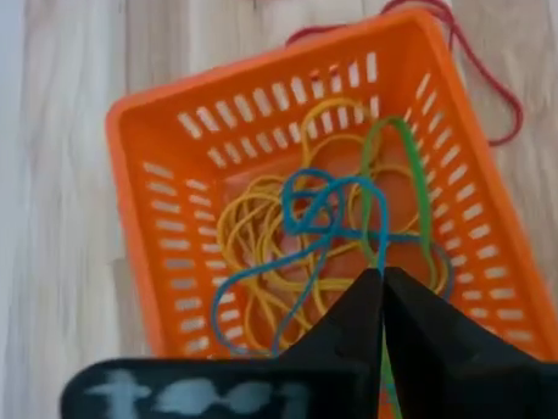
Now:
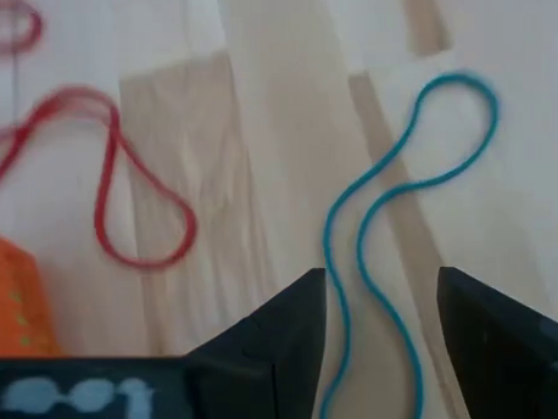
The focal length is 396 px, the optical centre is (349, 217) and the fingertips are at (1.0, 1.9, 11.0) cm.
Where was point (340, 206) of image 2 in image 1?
out of view
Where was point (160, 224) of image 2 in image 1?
[491, 110]
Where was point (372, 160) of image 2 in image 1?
out of view
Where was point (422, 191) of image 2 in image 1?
out of view
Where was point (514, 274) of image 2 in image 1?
out of view
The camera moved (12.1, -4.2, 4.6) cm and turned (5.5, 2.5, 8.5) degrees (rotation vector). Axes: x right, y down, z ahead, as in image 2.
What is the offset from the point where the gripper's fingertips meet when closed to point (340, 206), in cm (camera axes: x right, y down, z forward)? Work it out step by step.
In image 1: out of view, so can't triangulate
Estimated depth ≈ 14.2 cm
Right of the camera = (x - centre x) · depth / focal length = (340 - 349) · 14.2 / 396 = -0.3 cm
Down from the camera = (y - centre y) · depth / focal length = (206 - 217) · 14.2 / 396 = -0.4 cm
Offset = (right, down, depth) - fingertips = (-0.3, -0.4, 14.2) - (1.0, 1.9, 11.0) = (-1.3, -2.3, 3.2) cm
Between the fingers? no
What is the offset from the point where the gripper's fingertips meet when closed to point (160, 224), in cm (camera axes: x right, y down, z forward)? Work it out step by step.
In image 1: (491, 110)
Lens distortion: small
With the camera's turn undone = (491, 110) rotated by (-5.5, -2.5, -8.5) degrees = (455, 133)
Parallax in x = 455 - 160 = 295 px
Pixels from centre = 455 - 349 = 106 px
Depth = (focal length · move right - pixels from centre · move ahead) / parallax = (396 · 12.1 - 106 · 4.6) / 295 = (4791.6 - 487.6) / 295 = 4304 / 295 = 14.6 cm
Right of the camera = (x - centre x) · depth / focal length = (160 - 349) · 14.6 / 396 = -7.0 cm
Down from the camera = (y - centre y) · depth / focal length = (224 - 217) · 14.6 / 396 = 0.3 cm
Offset = (right, down, depth) - fingertips = (-7.0, 0.3, 14.6) - (1.0, 1.9, 11.0) = (-8.0, -1.6, 3.6) cm
Between the fingers? no
